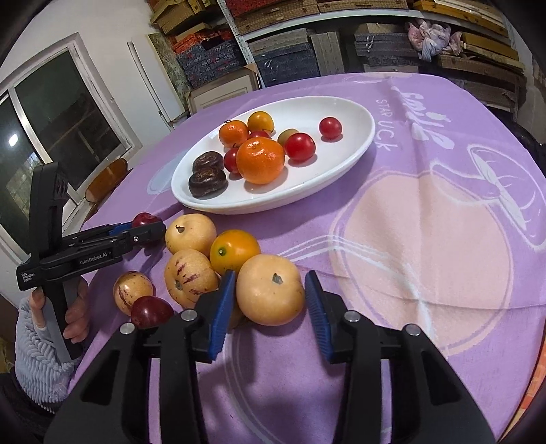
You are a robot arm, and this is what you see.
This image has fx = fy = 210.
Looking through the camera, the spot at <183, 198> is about 19.4 centimeters away.
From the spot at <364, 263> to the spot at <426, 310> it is 5.5 centimeters.
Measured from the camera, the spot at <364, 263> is 12.9 centimeters away.
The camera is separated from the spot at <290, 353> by 10.8 centimeters.
